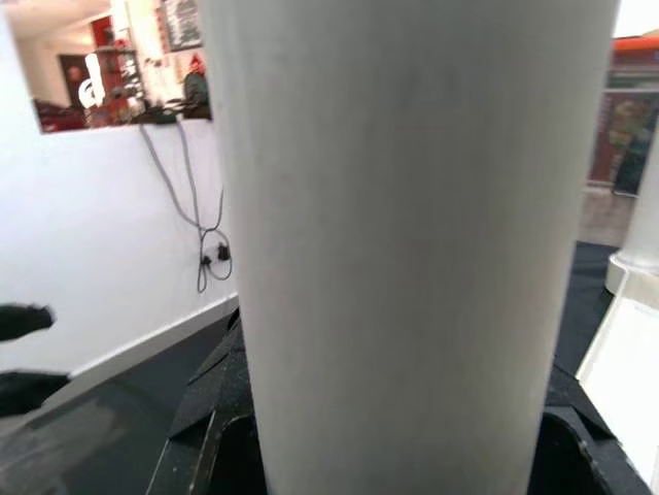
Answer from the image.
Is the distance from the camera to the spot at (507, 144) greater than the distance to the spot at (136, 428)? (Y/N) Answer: N
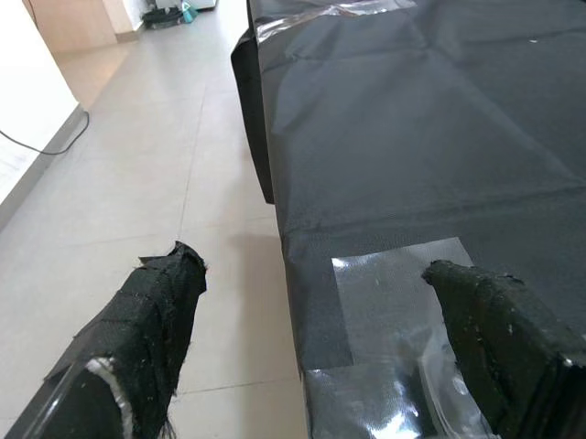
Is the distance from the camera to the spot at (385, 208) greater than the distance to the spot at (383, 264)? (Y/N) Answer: Y
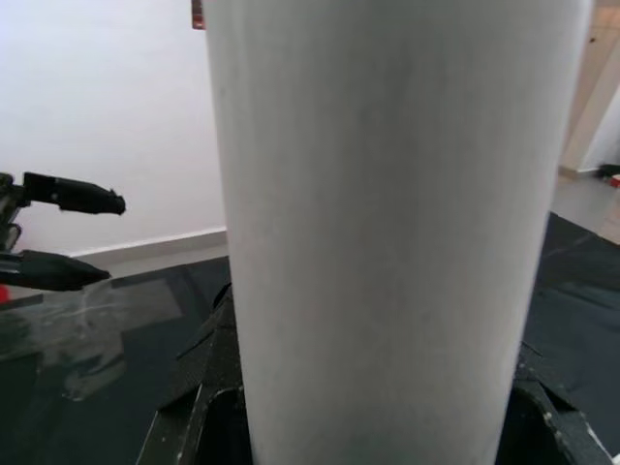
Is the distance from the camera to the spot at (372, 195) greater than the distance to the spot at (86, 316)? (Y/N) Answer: N
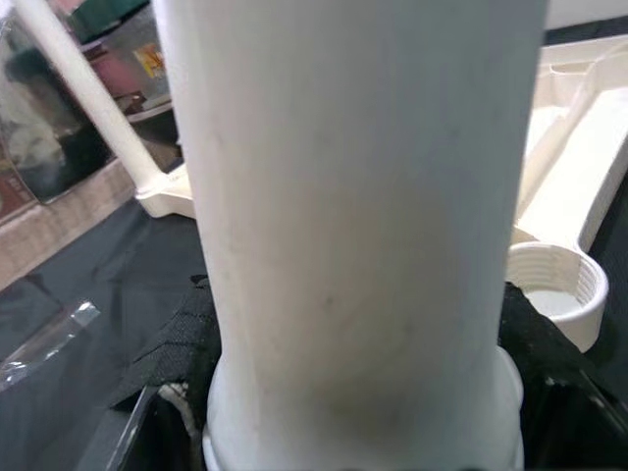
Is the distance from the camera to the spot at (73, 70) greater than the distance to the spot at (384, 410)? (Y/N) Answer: Y
